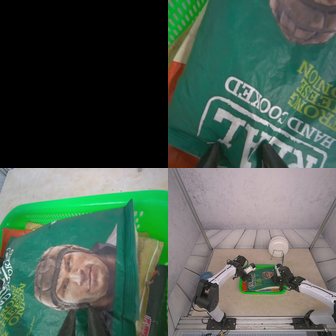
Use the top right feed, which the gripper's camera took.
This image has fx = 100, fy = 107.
Between the point at 259,104 and the point at 326,167, which is nearer the lens?
[A] the point at 326,167
[B] the point at 259,104
B
Between the point at 325,112 and the point at 220,85, which is nearer the lens?
[A] the point at 220,85
[B] the point at 325,112
A
How far from the camera would you say the point at 304,43 is?
[A] 220 mm
[B] 98 mm
[C] 147 mm
B
How far from the point at 220,85 is the point at 304,43?
[A] 163 mm
[B] 82 mm
B
Estimate how far the point at 270,86 lies from the point at 326,167 in the physical scene.
[A] 100 mm
[B] 208 mm
[C] 433 mm
[D] 901 mm
A
need distance the point at 310,10 to the point at 325,112
[A] 87 mm
[B] 176 mm
A
